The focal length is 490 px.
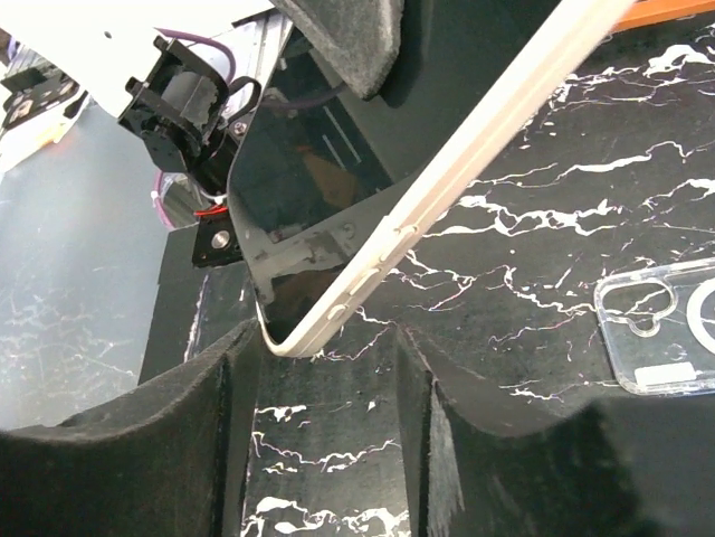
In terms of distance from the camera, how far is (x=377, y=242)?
10.1cm

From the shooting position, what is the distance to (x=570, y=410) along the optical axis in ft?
0.960

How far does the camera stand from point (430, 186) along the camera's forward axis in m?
0.088

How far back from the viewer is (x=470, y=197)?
0.394 m

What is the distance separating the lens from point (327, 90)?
116mm

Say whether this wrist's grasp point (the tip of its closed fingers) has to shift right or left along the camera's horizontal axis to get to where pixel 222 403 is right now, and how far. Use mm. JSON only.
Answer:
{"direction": "left", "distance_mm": 19}

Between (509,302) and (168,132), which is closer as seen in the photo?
(509,302)

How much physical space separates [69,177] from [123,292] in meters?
0.272

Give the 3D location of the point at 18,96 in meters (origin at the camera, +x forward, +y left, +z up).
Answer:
(0.838, 0.596, 0.302)

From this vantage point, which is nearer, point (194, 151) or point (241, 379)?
point (241, 379)

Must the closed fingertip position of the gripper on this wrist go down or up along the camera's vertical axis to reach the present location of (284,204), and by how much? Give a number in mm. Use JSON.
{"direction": "up", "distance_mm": 37}

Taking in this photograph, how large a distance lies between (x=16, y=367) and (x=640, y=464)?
2.043ft

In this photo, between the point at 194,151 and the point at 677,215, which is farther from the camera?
the point at 194,151

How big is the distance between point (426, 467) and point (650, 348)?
10.17 inches

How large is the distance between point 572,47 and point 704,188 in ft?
1.076

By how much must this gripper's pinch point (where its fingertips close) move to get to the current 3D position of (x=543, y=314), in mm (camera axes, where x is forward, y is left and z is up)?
(177, -135, -12)

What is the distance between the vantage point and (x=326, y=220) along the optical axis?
118 mm

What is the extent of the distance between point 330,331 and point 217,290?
34.9 cm

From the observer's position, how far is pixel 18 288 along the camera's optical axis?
1.912ft

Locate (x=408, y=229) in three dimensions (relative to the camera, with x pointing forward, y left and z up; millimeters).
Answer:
(97, -10, 8)

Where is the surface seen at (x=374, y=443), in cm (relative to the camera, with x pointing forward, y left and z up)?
(32.7, -1.2, -11.9)

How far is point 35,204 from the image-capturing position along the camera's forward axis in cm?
66.4

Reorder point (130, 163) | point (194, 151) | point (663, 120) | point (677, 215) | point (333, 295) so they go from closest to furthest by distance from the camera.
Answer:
point (333, 295) < point (677, 215) < point (663, 120) < point (194, 151) < point (130, 163)

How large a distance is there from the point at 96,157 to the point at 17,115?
0.821 ft

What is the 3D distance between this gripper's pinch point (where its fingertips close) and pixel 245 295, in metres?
0.303

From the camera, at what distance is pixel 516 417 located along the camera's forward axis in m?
0.074

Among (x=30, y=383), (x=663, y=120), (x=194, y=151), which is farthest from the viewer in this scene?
(x=30, y=383)
